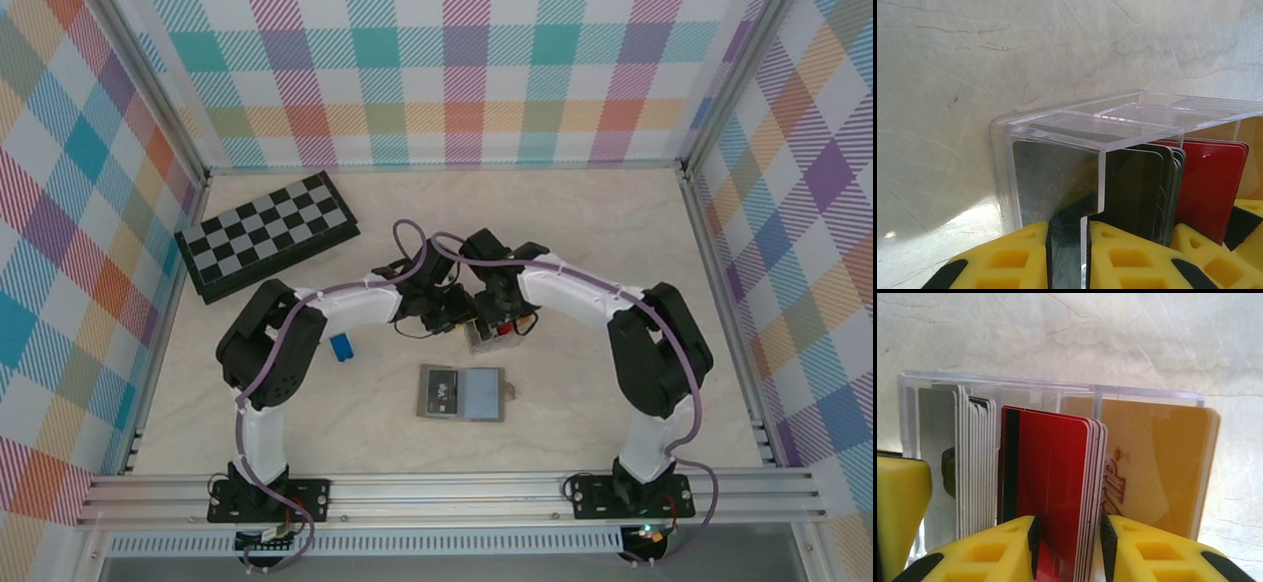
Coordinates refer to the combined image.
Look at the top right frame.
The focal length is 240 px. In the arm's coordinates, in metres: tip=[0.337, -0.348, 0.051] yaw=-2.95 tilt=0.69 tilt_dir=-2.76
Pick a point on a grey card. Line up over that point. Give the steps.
Grey card: pixel (1049, 180)
Where the gripper would land: (1068, 234)
Gap right in the image ≈ -0.002 m
Gap up in the image ≈ 0.022 m
Image right, in the arm's axes = (cos(yaw), sin(yaw)) = (cos(-2.95), sin(-2.95)) = (-0.982, -0.190)
Image up, in the arm's axes = (-sin(yaw), cos(yaw)) = (0.190, -0.982)
Move = gap right × image right + gap up × image up = -0.002 × (-0.982, -0.190) + 0.022 × (0.190, -0.982) = (0.006, -0.021) m
New position = tip + move = (0.337, -0.348) + (0.006, -0.021) = (0.343, -0.369) m
Length of the move = √(0.006² + (-0.021)²) = 0.022 m
Lined up already (within 0.02 m)? 0.022 ≥ 0.02, so no
